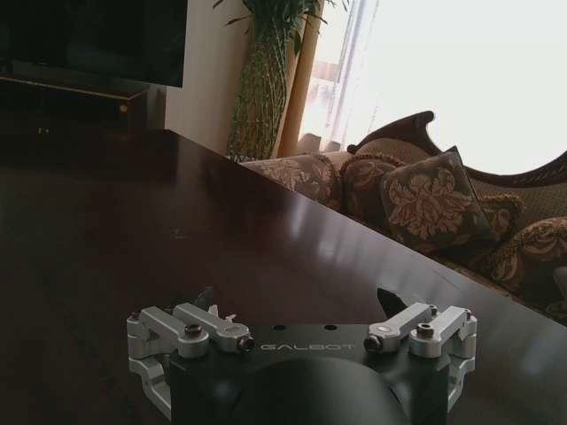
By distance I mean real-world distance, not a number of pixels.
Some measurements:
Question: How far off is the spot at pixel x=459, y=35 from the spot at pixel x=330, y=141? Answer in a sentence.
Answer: It's about 1.03 m.

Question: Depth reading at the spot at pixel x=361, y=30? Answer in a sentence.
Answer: It's 2.27 m away.

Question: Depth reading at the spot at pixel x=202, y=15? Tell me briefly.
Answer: Maybe 2.35 m.

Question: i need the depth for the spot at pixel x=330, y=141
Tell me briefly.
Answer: Around 2.60 m.

